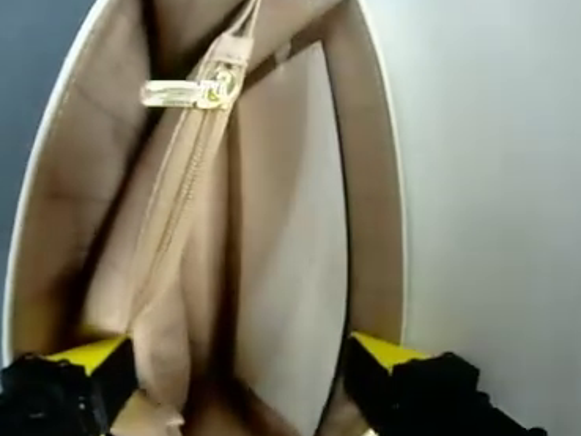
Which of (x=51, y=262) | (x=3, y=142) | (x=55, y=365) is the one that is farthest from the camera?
(x=3, y=142)

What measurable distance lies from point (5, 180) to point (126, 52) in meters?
0.100

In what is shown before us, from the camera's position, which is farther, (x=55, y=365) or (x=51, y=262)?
(x=51, y=262)

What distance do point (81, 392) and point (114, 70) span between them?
0.299ft

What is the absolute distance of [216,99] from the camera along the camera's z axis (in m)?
0.085

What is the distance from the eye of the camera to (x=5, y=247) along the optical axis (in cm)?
12.0

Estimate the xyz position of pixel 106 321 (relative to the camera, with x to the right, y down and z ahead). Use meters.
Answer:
(-0.058, 0.034, 0.092)

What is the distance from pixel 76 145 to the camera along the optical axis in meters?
0.080

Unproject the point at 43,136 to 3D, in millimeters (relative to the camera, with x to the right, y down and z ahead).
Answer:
(-63, -22, 67)

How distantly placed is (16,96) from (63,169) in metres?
0.096

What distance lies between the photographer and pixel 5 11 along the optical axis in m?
0.103

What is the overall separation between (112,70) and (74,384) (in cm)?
8.8

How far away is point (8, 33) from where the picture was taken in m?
0.108

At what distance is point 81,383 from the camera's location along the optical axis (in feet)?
0.202

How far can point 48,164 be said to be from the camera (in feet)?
0.233

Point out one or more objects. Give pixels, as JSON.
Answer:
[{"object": "zipped inner pocket", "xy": [186, 214]}]

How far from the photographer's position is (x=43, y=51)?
0.124 m

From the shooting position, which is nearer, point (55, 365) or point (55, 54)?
point (55, 365)
